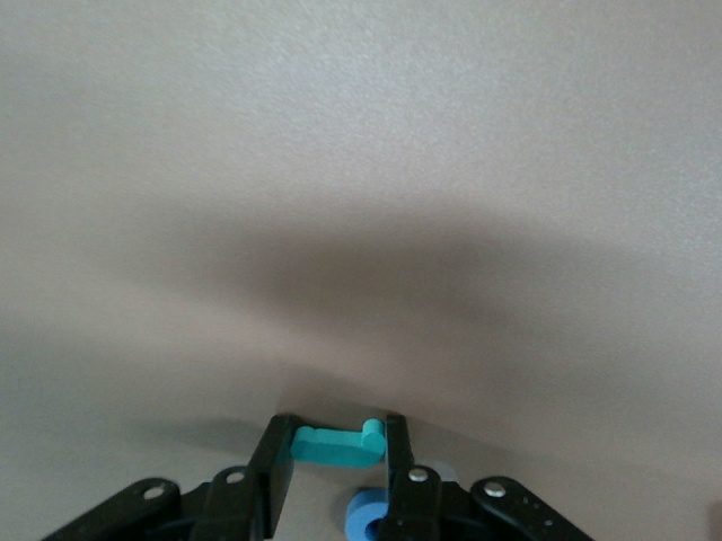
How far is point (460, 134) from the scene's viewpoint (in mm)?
130

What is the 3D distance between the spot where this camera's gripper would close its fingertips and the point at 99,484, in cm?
9.2

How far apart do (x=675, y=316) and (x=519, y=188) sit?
0.068 meters

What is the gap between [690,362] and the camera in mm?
145

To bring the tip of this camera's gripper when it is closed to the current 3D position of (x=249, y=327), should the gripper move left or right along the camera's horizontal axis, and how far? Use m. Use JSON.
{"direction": "left", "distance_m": 0.028}

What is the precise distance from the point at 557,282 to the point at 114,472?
17.4 centimetres

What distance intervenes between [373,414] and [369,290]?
45mm

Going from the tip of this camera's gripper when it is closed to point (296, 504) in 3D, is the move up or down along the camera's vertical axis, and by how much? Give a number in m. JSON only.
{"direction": "down", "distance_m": 0.024}

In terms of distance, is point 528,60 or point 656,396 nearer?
point 528,60

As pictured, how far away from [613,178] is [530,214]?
0.086 feet

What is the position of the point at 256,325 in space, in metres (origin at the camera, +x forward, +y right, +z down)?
(0.147, -0.036, 0.017)

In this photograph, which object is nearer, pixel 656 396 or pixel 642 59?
pixel 642 59

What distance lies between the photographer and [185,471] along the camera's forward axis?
16.2 cm

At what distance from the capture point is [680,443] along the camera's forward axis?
0.152 metres

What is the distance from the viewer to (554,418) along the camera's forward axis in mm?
152

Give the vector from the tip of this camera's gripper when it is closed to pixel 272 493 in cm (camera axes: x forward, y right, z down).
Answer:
(-3.7, -1.7, 0.2)

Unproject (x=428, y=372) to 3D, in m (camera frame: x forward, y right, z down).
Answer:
(0.149, 0.022, 0.033)

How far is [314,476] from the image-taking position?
0.161m

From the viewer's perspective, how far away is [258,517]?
0.113 m

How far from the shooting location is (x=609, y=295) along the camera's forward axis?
0.460 feet

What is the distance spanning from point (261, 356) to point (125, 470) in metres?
0.072

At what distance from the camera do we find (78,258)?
0.470ft

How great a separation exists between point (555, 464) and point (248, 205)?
14.0cm

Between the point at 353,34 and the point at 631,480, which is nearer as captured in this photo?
the point at 353,34

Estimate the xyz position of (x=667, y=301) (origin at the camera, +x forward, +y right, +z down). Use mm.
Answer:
(140, 98, 8)
